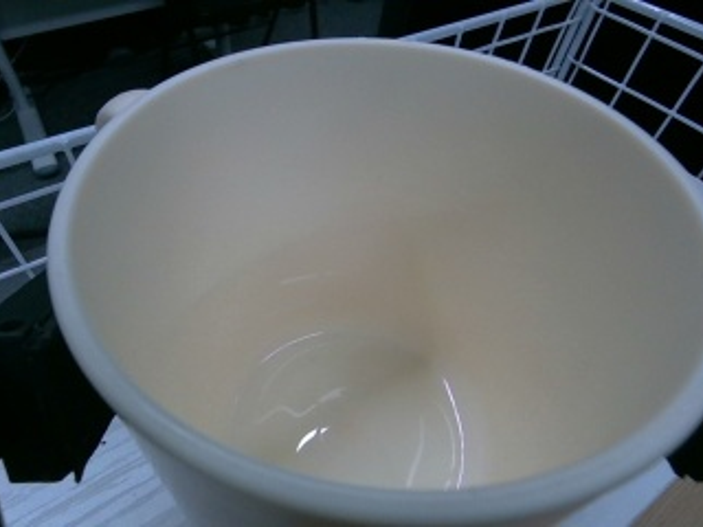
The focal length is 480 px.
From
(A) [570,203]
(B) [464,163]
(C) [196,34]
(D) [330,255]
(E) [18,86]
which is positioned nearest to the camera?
(A) [570,203]

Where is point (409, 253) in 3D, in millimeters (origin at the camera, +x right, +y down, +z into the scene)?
(18, -3, 149)

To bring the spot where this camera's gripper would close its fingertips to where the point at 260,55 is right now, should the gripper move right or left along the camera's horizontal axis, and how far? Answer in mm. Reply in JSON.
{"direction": "left", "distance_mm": 23}

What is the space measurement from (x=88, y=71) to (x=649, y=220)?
81.58 inches

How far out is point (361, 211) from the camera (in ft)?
0.467

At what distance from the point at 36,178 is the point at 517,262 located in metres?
1.626

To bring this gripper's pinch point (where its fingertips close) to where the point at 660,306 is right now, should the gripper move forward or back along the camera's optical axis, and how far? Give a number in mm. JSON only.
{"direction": "back", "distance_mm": 31}

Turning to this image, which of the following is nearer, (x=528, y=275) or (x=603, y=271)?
(x=603, y=271)

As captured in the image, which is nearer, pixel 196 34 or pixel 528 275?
pixel 528 275

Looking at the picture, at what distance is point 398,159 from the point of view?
13.0 cm

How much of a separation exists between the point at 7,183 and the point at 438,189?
64.03 inches

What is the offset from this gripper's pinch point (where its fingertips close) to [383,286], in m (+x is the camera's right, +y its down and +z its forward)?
(0.007, 0.001, 0.044)

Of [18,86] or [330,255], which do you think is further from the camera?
[18,86]

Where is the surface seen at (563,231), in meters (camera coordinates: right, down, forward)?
(0.046, -0.007, 0.105)

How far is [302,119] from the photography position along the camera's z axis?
0.117m

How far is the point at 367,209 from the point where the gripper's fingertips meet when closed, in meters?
0.037

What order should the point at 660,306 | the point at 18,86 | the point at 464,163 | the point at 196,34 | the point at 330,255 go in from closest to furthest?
the point at 660,306 < the point at 464,163 < the point at 330,255 < the point at 18,86 < the point at 196,34

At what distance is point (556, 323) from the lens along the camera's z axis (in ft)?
0.353

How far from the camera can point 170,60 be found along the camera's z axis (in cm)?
182.2

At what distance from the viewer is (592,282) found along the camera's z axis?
9.9cm

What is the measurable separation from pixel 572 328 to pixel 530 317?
0.053 ft

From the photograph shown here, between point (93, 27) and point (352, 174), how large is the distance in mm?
2057

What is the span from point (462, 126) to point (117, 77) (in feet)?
6.387

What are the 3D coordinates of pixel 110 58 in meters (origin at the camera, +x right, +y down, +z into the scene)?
(-0.948, -0.811, 1.804)

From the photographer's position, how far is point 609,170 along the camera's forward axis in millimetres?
95

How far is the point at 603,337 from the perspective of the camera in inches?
3.70

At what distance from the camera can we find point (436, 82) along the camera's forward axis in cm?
11.3
